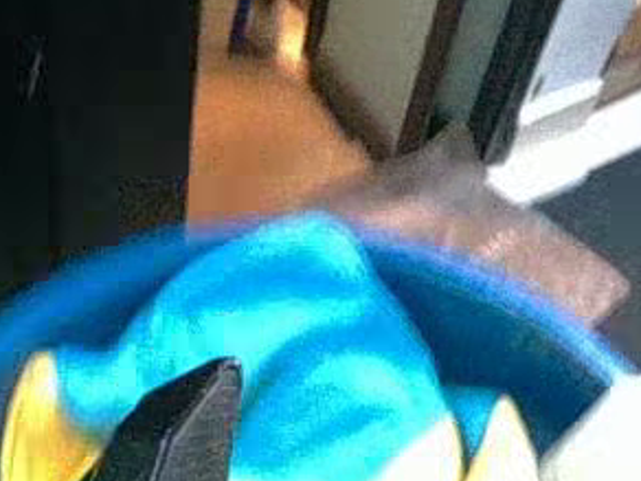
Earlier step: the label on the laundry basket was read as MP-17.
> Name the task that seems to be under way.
Handling laundry in a basket
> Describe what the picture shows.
A blurry indoor view shows bright blue fabric in a blue container, with a dark pointed gripper finger in front and an orange-brown floor beyond.
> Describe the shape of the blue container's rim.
The rim is curved.
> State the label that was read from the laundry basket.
The label was read as MP-17.
> camera to the spot at <315, 416> distance pls
(in centimeters) Roughly is fine.
About 39 centimetres
